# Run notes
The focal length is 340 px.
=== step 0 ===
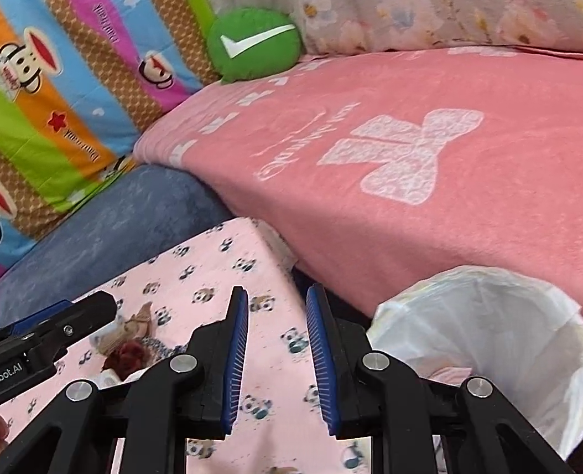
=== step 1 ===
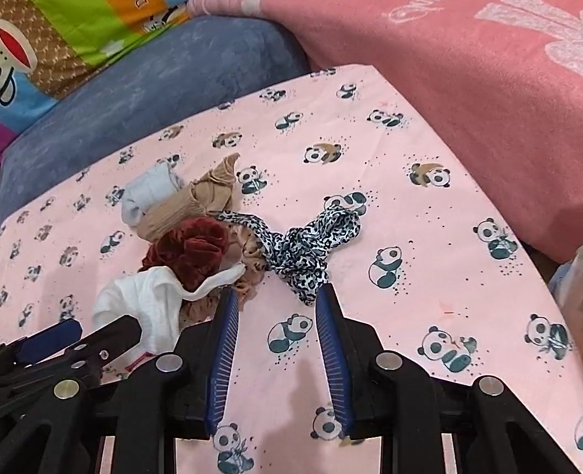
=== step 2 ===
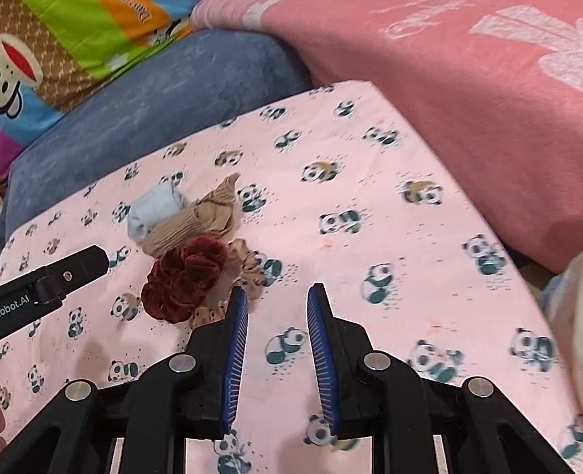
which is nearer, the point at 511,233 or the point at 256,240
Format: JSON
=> {"result": "point at 256,240"}
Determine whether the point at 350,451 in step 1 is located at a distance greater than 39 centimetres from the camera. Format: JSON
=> {"result": false}
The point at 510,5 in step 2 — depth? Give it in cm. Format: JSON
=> {"result_cm": 36}
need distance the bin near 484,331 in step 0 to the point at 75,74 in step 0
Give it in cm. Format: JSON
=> {"result_cm": 116}
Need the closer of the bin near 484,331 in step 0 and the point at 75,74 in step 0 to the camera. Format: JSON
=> {"result": "bin near 484,331 in step 0"}
